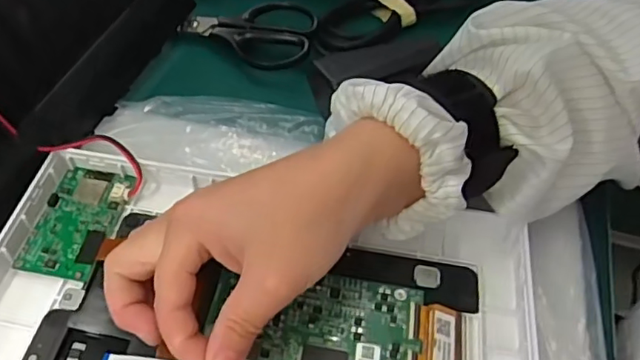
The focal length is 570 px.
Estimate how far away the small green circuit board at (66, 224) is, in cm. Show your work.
Edges: (105, 170), (48, 275)
True size ≈ 6.3 cm
Size in pixels = √((105 − 48)² + (275 − 170)²) = 119 px
Distance from the camera = focal length × true size ÷ size in pixels = 570 × 6.3 ÷ 119 = 30.2 cm
